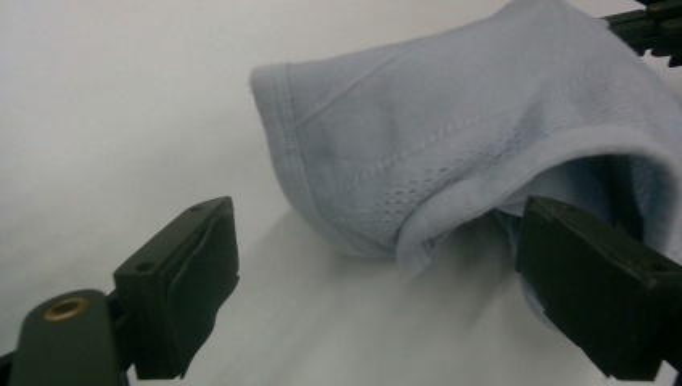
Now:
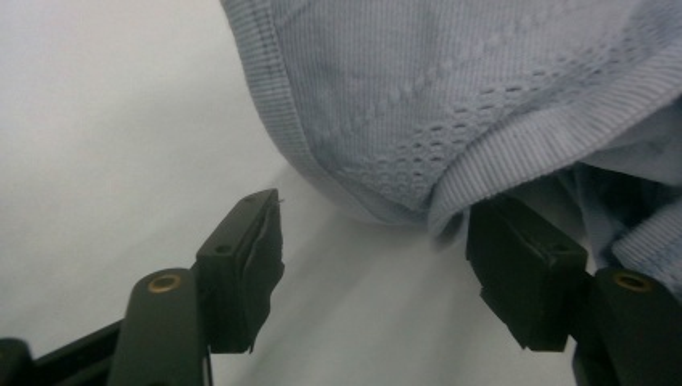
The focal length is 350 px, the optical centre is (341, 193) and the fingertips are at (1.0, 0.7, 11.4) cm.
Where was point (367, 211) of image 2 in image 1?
[353, 247]
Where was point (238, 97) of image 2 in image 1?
[249, 153]
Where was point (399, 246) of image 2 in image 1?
[376, 274]
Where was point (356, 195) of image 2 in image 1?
[345, 235]
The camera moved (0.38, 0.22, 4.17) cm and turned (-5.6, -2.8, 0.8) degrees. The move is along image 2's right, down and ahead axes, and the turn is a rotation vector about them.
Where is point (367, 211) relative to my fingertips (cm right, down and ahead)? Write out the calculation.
In image 1: (353, 247)
Lens distortion: small
Corrected for the turn = (353, 247) rotated by (5.6, 2.8, -0.8) degrees = (370, 212)
Disparity in x = 370 - 367 = 3 px, too small to triangulate
Depth by eye ~ 12.1 cm
Right of the camera = (x - centre x) * depth / focal length = (367 - 341) * 12.1 / 350 = 0.9 cm
Down from the camera = (y - centre y) * depth / focal length = (211 - 193) * 12.1 / 350 = 0.6 cm
From the fingertips = (right, down, depth) - fingertips = (0.9, 0.6, 12.1) - (1.0, 0.7, 11.4) = (-0.1, -0.1, 0.7) cm
Would the fingertips close on that exact spot? maybe
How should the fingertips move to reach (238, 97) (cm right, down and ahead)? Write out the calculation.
In image 1: (249, 153)
Lens distortion: small
Corrected for the turn = (249, 153) rotated by (5.6, 2.8, -0.8) degrees = (265, 120)
Disparity in x = 265 - 238 = 27 px
Pixels from centre = 265 - 341 = -76 px
Depth = (focal length * move right - pixels from centre * move ahead) / disparity = (350 * 0.38 - (-76) * 4.17) / 27 = (133 - (-316.92)) / 27 = 449.92 / 27 = 16.7 cm
Right of the camera = (x - centre x) * depth / focal length = (238 - 341) * 16.7 / 350 = -4.9 cm
Down from the camera = (y - centre y) * depth / focal length = (97 - 193) * 16.7 / 350 = -4.6 cm
From the fingertips = (right, down, depth) - fingertips = (-4.9, -4.6, 16.7) - (1.0, 0.7, 11.4) = (-5.9, -5.3, 5.3) cm
Would the fingertips close on that exact spot? no
